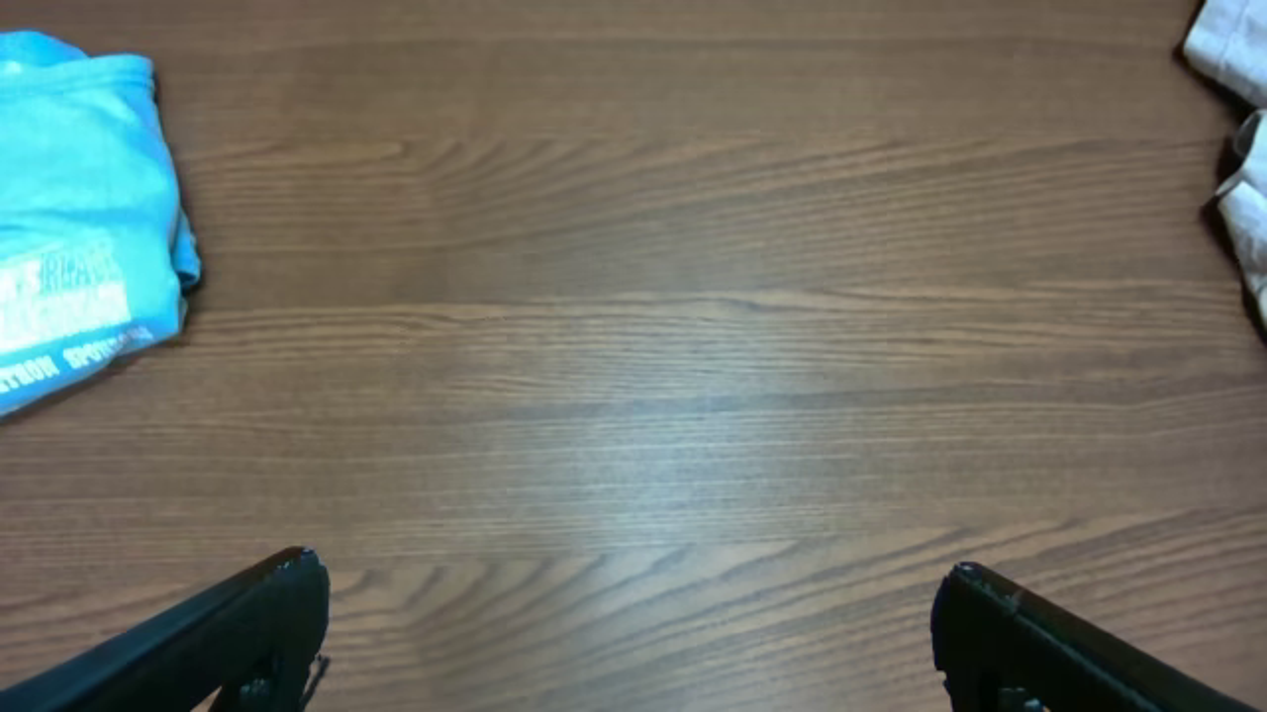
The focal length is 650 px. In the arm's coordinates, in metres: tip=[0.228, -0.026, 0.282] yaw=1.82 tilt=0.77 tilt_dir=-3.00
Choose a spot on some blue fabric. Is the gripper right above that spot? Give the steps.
Blue fabric: at (99, 256)
Spot straight below the gripper: (581, 569)
Offset right in the picture: about -0.272 m
Offset up in the picture: about 0.162 m
Picture right, in the arm's axes = (cos(yaw), sin(yaw)) = (cos(1.82), sin(1.82)) = (-0.247, 0.969)
Picture up, in the arm's axes = (-sin(yaw), cos(yaw)) = (-0.969, -0.247)
Move = offset right * picture right + offset up * picture up = -0.272 * (-0.247, 0.969) + 0.162 * (-0.969, -0.247) = (-0.090, -0.304) m
Goal = tip + move = (0.228, -0.026) + (-0.090, -0.304) = (0.138, -0.330) m
Distance to move = sqrt((-0.090)^2 + (-0.304)^2) = 0.317 m
Lined up (within 0.02 m)? 0.317 >= 0.02, so no
